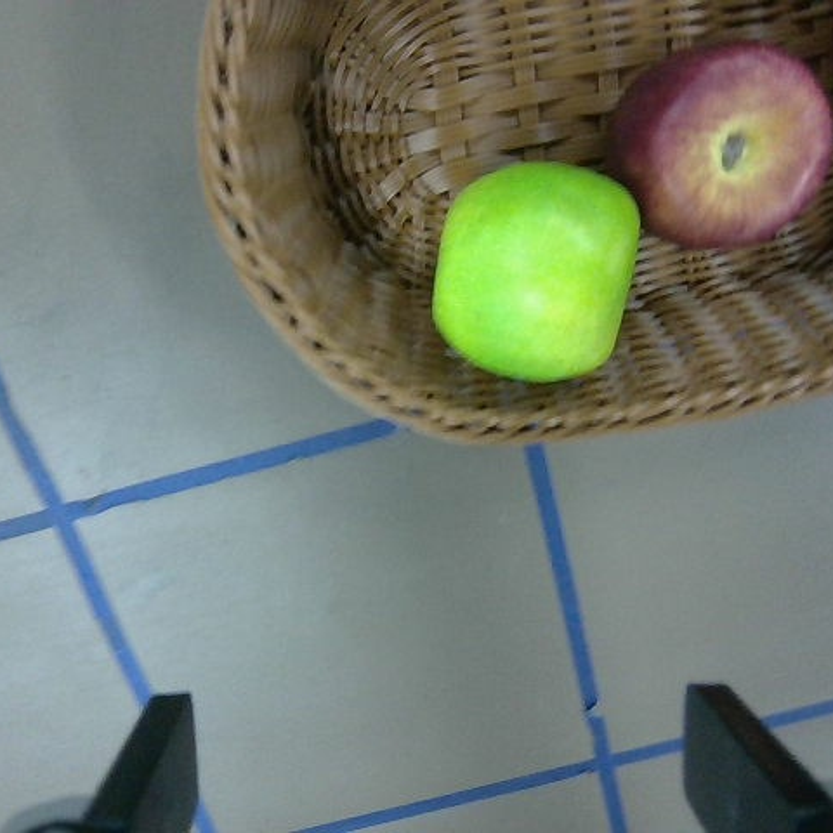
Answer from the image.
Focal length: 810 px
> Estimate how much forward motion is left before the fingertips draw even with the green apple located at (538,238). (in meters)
0.131
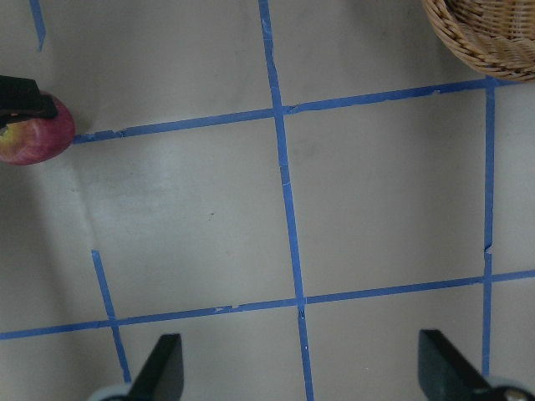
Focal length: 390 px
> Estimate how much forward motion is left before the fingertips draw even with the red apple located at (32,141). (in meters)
0.233
